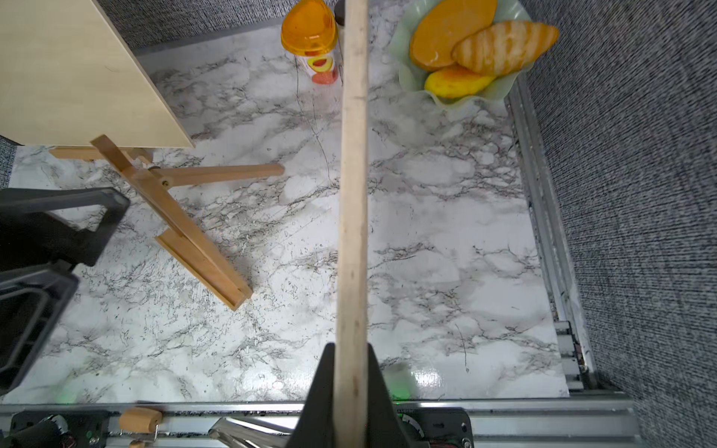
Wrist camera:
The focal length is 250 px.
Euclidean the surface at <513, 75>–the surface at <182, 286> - 67.1cm
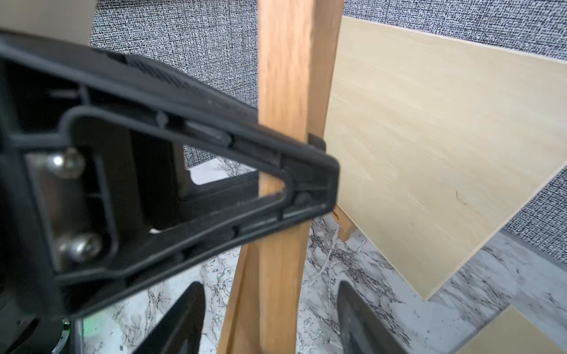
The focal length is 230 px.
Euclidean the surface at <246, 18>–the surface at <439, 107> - 48.6cm
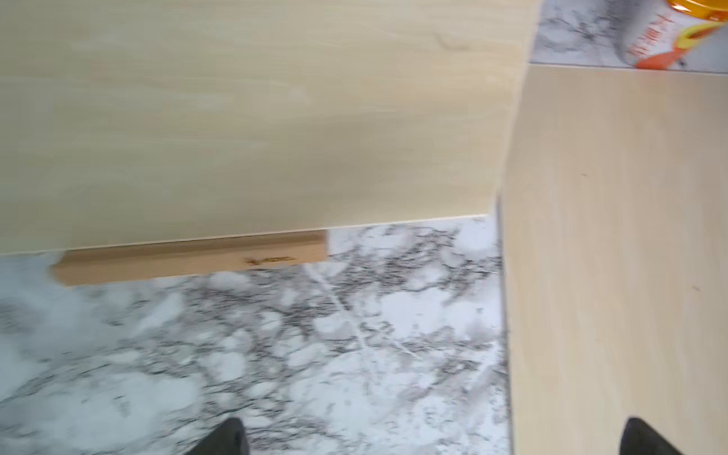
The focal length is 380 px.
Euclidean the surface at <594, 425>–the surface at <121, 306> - 40.4cm
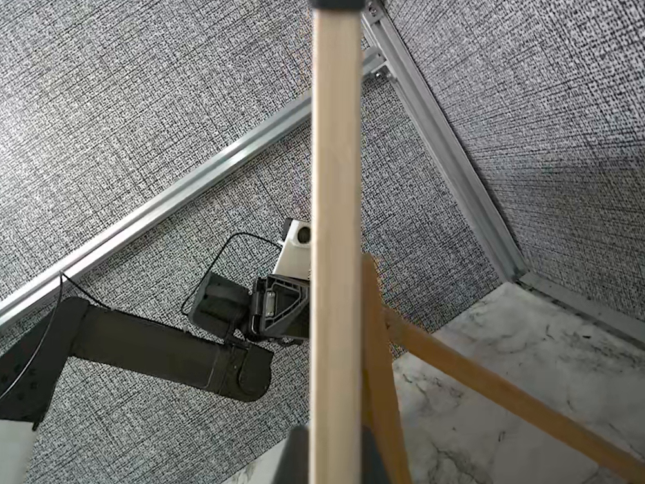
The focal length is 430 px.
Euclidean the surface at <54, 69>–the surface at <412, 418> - 69.9cm
